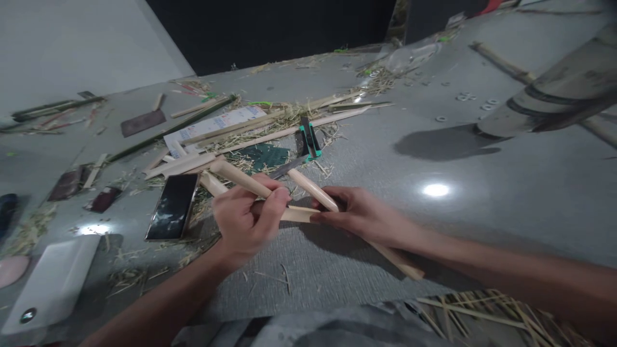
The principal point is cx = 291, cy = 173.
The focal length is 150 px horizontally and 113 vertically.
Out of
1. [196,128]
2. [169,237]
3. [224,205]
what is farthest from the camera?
[196,128]

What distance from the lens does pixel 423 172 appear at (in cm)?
28.2

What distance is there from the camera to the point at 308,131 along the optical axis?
1.135 feet

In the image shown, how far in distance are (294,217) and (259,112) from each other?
38.4 centimetres

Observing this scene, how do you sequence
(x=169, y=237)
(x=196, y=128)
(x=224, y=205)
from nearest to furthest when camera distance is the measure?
(x=224, y=205) < (x=169, y=237) < (x=196, y=128)

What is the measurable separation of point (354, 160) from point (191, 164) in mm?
357

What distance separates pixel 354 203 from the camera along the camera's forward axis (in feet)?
0.650

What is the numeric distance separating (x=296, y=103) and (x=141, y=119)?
0.500m

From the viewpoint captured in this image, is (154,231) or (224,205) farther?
(154,231)

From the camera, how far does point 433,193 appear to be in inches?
10.15

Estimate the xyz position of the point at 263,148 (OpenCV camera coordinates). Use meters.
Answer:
(-0.065, -0.077, 0.357)

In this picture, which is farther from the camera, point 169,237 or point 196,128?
point 196,128

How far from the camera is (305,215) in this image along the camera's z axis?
225mm

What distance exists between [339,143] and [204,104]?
45.9 centimetres

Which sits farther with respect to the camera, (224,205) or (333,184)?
(333,184)

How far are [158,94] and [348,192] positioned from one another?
0.777 m

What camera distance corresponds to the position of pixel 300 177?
0.764 feet

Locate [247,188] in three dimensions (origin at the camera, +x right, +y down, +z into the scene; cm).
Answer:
(-3.6, 1.6, 12.3)

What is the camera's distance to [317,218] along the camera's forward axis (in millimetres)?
225

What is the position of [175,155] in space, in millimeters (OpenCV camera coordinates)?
(-287, -59, 376)

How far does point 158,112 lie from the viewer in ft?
1.650

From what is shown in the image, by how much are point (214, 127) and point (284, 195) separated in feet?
1.237

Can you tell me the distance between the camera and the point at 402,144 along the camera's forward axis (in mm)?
319
